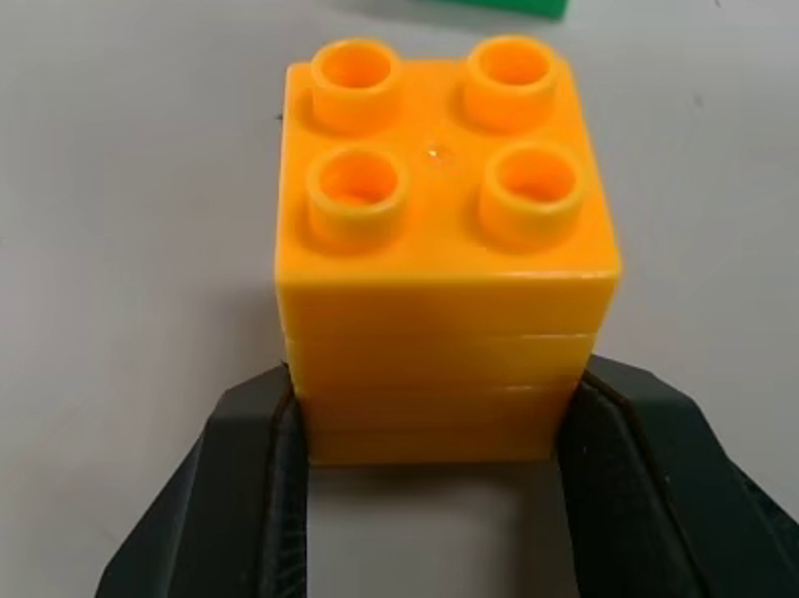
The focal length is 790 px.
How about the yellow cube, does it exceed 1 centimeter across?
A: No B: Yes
B
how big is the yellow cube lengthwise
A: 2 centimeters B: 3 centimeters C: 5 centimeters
C
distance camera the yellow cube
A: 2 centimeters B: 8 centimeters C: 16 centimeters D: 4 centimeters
B
